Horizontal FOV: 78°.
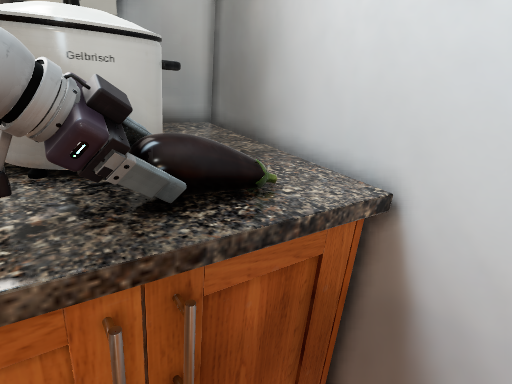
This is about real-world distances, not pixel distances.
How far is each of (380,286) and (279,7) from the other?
57.6 cm

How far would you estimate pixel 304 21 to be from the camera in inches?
23.82

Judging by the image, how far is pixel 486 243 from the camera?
1.341ft

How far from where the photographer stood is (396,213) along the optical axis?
1.658ft

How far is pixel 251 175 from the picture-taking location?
0.418 m

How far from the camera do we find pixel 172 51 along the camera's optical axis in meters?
0.827

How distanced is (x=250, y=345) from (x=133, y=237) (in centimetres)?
29.2

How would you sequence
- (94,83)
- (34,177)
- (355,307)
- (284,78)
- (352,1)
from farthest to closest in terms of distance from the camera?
1. (284,78)
2. (355,307)
3. (352,1)
4. (34,177)
5. (94,83)

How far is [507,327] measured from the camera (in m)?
0.403

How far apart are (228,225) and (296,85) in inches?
16.10

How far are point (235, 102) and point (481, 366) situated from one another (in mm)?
718

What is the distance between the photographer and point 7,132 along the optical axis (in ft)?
0.845

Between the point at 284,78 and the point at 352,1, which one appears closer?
the point at 352,1

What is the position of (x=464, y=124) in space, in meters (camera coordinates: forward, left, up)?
(0.410, -0.268, 0.087)

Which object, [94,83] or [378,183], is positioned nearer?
[94,83]

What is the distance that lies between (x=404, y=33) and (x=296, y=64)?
0.741 feet

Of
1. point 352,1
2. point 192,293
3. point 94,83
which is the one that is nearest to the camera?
point 94,83

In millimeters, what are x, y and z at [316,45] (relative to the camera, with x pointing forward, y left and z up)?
(589, -112, 271)

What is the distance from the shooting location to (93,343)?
0.322 meters

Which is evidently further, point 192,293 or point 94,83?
point 192,293

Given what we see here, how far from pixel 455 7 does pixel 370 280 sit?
0.424m

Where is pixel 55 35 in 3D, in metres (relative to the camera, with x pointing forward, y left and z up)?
(0.361, 0.227, 0.177)

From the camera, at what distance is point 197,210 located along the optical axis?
372 mm
